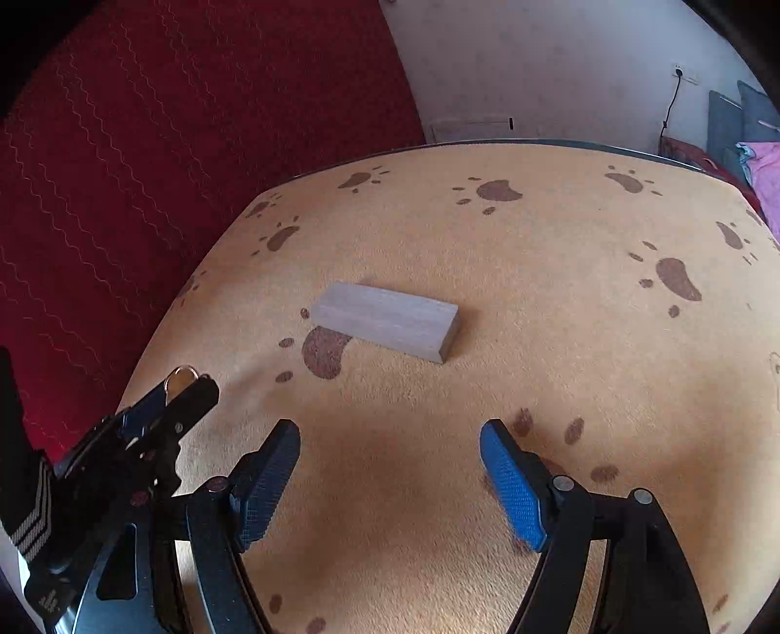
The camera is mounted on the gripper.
For a 5.1 centimeters opening, is the long wooden block narrow enough? (Y/N) Y.
